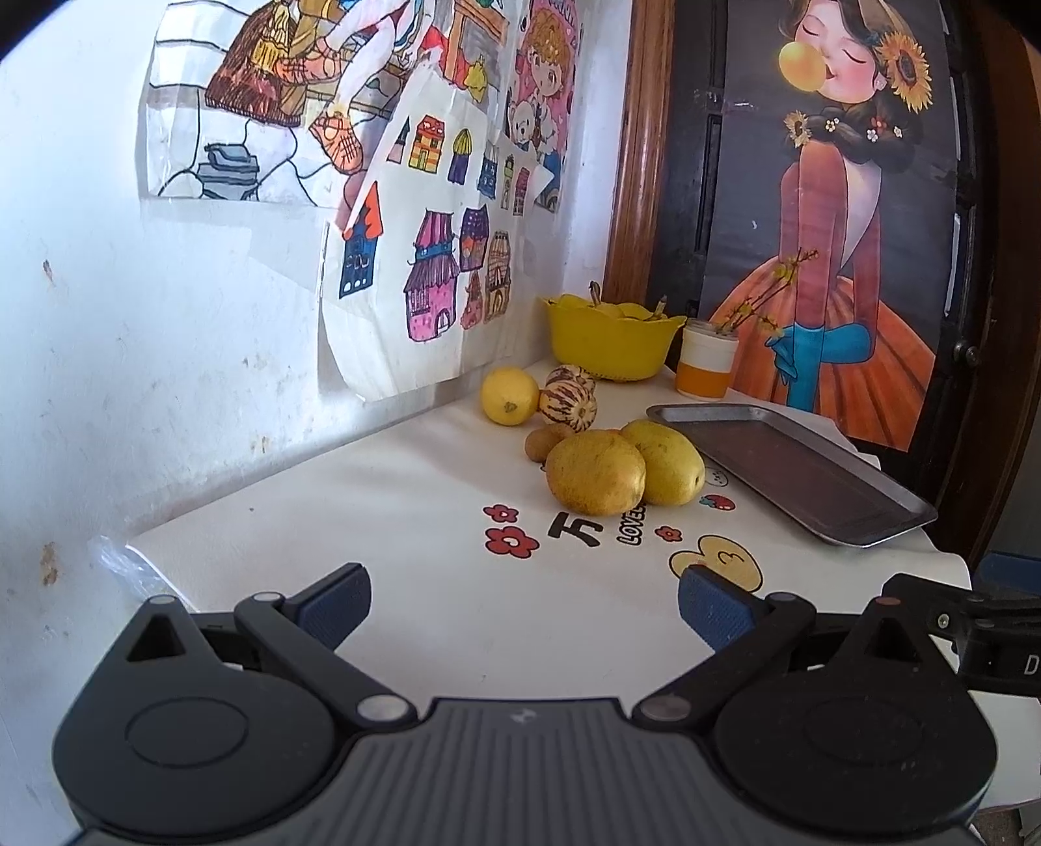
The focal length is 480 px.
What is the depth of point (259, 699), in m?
0.055
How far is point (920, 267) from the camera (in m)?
0.740
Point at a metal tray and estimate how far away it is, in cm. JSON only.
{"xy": [814, 480], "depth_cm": 41.3}
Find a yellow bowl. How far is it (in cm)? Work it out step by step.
Location: (616, 341)
Edge pixels: (550, 332), (669, 348)
Size in the image = √((669 − 550)² + (348 − 332)²) = 120 px
True size ≈ 16.7 cm
Distance from the camera = focal length × true size ÷ size in the image = 480 × 16.7 ÷ 120 = 66.8 cm
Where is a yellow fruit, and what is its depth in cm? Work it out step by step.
Location: (674, 462)
Edge pixels: (654, 422), (682, 504)
Size in the image = √((682 − 654)² + (504 − 422)²) = 87 px
True size ≈ 6.1 cm
Distance from the camera = focal length × true size ÷ size in the image = 480 × 6.1 ÷ 87 = 33.7 cm
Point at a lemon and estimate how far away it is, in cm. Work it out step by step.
Location: (507, 392)
Edge pixels: (480, 396), (539, 396)
Size in the image = 539 − 480 = 59 px
True size ≈ 5.3 cm
Distance from the camera = focal length × true size ÷ size in the image = 480 × 5.3 ÷ 59 = 43.1 cm
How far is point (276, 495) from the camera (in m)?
0.225
